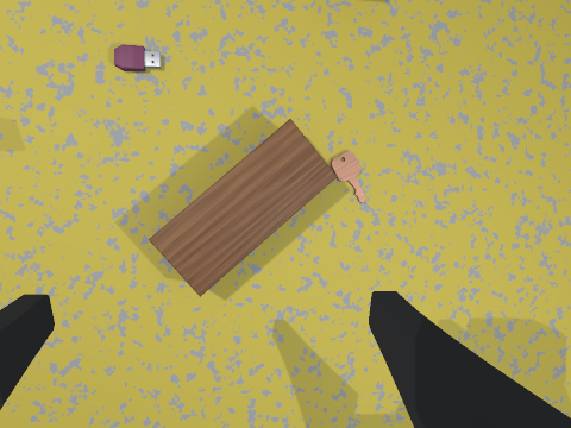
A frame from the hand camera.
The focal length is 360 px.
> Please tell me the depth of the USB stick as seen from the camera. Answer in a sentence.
It's roughly 28.0 cm from the lens.
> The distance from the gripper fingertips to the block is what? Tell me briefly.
15.8 cm away.
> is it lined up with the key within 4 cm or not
Nope
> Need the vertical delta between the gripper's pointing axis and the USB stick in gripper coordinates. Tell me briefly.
A correction of 8.6 cm up.
